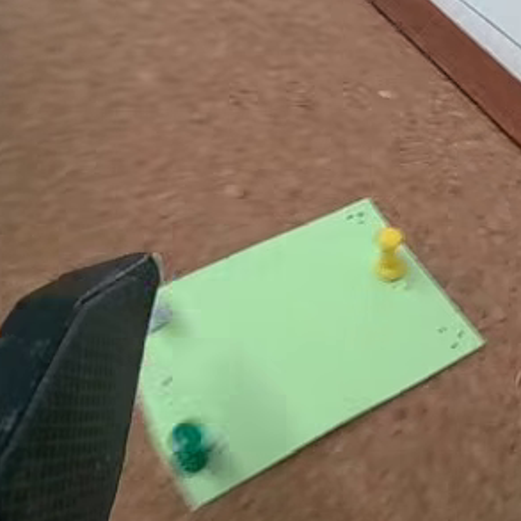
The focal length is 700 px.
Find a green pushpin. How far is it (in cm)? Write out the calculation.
Position in the image: (189, 447)
Edges: (178, 424), (201, 470)
Size in pixels = sqrt((201 - 178)^2 + (470 - 424)^2) = 51 px
True size ≈ 1.0 cm
Distance = focal length * true size / size in pixels = 700 * 1.0 / 51 = 13.7 cm
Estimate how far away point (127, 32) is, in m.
0.23
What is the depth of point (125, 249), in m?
0.18
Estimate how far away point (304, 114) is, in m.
0.21
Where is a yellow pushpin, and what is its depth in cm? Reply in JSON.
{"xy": [388, 255], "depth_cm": 17.1}
